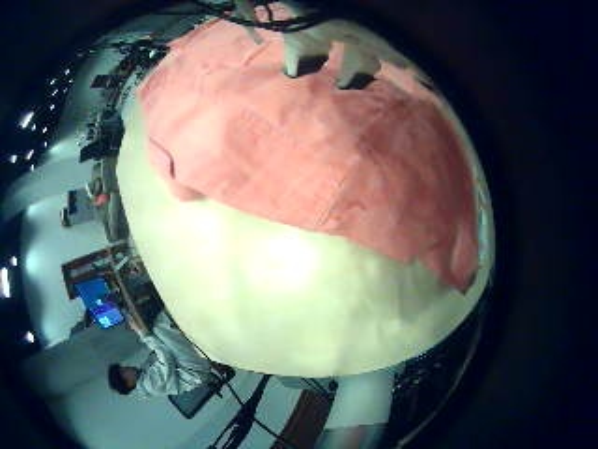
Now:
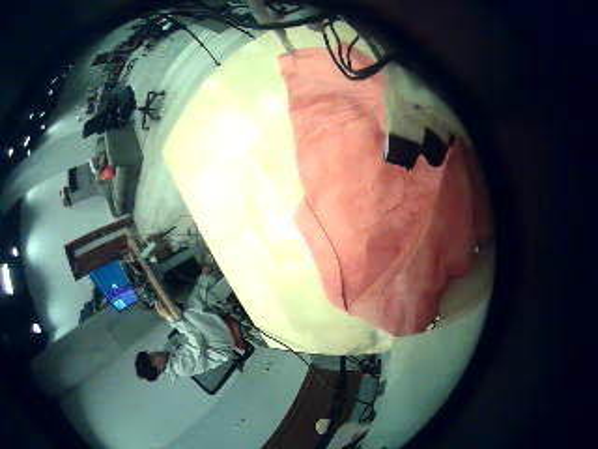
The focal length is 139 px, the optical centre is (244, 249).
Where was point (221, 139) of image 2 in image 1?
[131, 153]
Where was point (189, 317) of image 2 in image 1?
[158, 332]
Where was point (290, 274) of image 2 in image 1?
[166, 252]
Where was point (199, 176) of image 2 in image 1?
[125, 185]
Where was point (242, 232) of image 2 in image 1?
[141, 221]
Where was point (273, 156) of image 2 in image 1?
[144, 152]
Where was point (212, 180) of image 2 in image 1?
[128, 185]
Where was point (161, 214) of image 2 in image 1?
hidden
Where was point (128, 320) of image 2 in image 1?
[112, 339]
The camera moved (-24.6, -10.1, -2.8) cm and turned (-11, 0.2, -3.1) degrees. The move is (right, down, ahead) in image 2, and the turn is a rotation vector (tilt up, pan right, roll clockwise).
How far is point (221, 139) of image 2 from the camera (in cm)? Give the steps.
Same point in image 1: (131, 153)
Lens distortion: too large to triangulate
Depth ≈ 23.2 cm
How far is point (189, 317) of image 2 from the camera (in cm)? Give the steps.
Same point in image 1: (158, 332)
Lens distortion: too large to triangulate
Depth ≈ 93.8 cm
